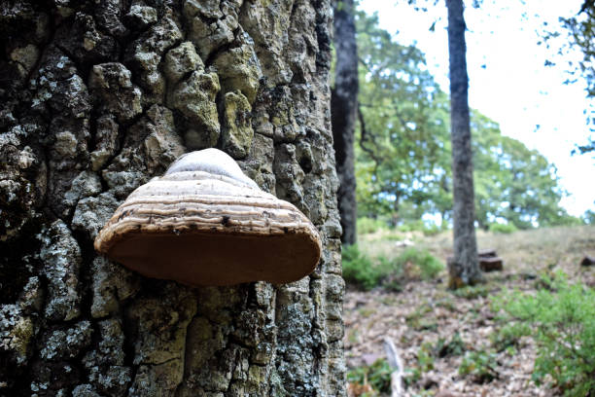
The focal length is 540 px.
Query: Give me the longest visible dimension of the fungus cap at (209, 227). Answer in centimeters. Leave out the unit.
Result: 18.0
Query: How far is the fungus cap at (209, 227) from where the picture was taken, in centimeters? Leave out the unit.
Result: 45.5
